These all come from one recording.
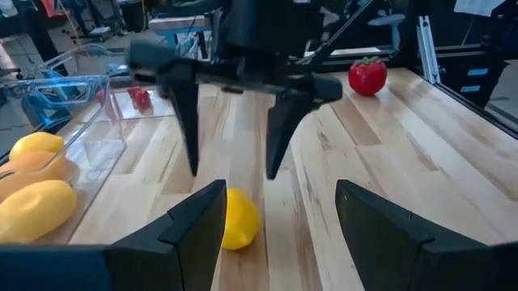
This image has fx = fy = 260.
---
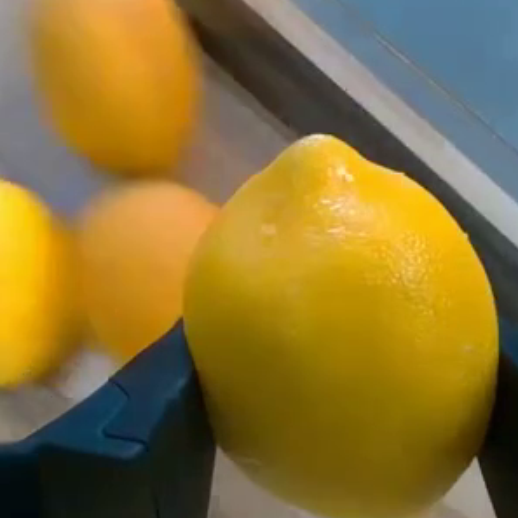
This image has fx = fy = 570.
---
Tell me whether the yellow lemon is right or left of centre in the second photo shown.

right

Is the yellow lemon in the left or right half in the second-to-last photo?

left

